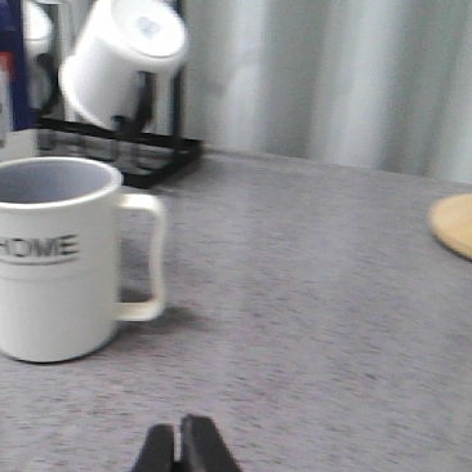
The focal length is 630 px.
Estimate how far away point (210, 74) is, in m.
0.721
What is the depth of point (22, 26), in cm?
35.1
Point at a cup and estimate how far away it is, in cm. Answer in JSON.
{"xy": [43, 213], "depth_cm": 30.5}
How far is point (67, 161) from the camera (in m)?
0.357
